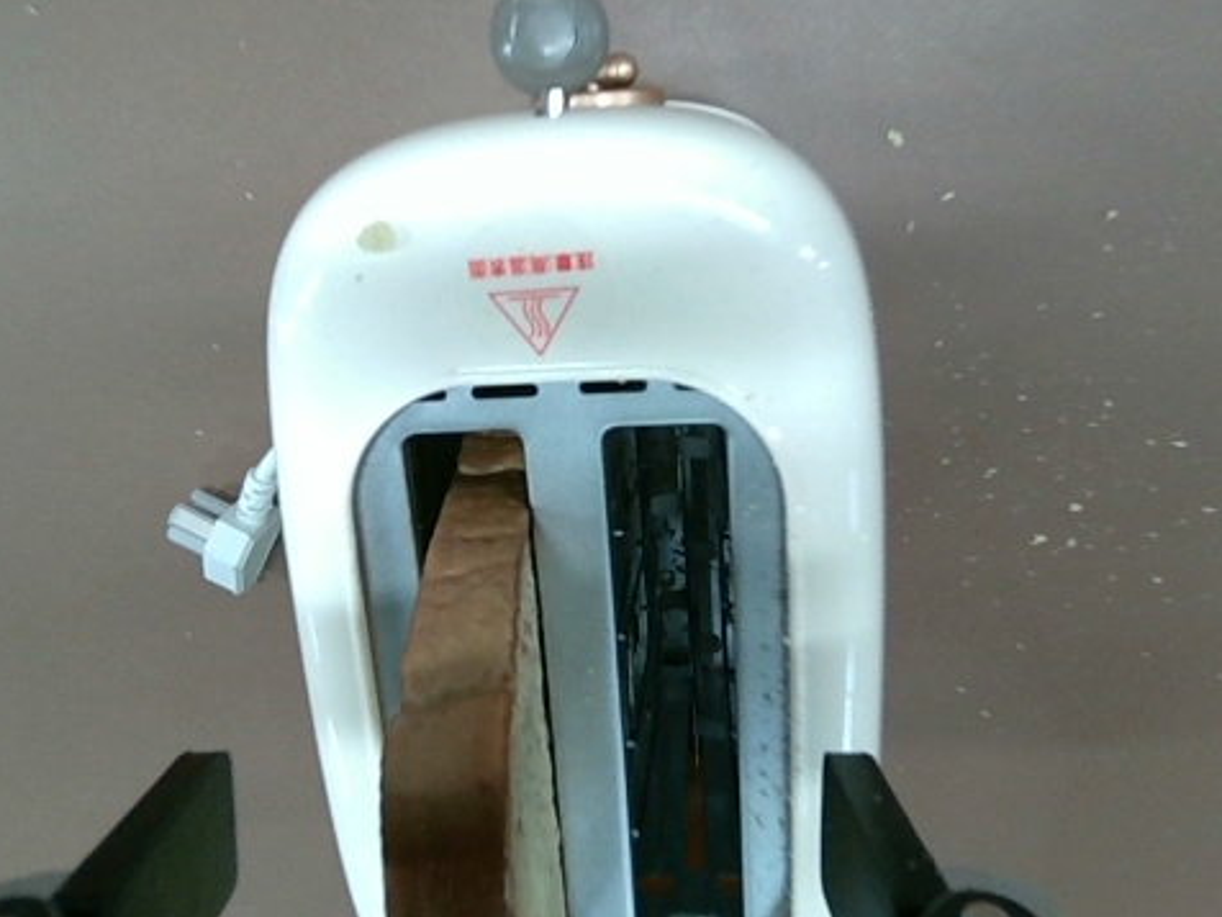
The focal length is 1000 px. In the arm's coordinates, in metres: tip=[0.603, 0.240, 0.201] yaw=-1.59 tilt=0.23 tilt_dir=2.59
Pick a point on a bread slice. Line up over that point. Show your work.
Bread slice: at (473, 733)
Going straight down, the gripper lands at: (530, 772)
Offset right in the picture ~ -0.009 m
Offset up in the picture ~ 0.006 m
Picture right, in the arm's axes = (cos(yaw), sin(yaw)) = (cos(-1.59), sin(-1.59)) = (-0.019, -1.000)
Picture up, in the arm's axes = (-sin(yaw), cos(yaw)) = (1.000, -0.019)
Move = offset right * picture right + offset up * picture up = -0.009 * (-0.019, -1.000) + 0.006 * (1.000, -0.019) = (0.006, 0.009) m
Goal = tip + move = (0.603, 0.240) + (0.006, 0.009) = (0.609, 0.249) m
Length of the move = sqrt(0.006**2 + 0.009**2) = 0.011 m
Lined up already (within 0.02 m)? 0.011 < 0.02, so yes
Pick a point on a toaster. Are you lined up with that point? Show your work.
Toaster: at (581, 540)
Going straight down, the gripper lands at: (530, 772)
Offset right in the picture ~ 0.002 m
Offset up in the picture ~ 0.016 m
Picture right, in the arm's axes = (cos(yaw), sin(yaw)) = (cos(-1.59), sin(-1.59)) = (-0.019, -1.000)
Picture up, in the arm's axes = (-sin(yaw), cos(yaw)) = (1.000, -0.019)
Move = offset right * picture right + offset up * picture up = 0.002 * (-0.019, -1.000) + 0.016 * (1.000, -0.019) = (0.016, -0.002) m
Goal = tip + move = (0.603, 0.240) + (0.016, -0.002) = (0.619, 0.238) m
Length of the move = sqrt(0.016**2 + (-0.002)**2) = 0.016 m
Lined up (within 0.02 m)? 0.016 < 0.02, so yes
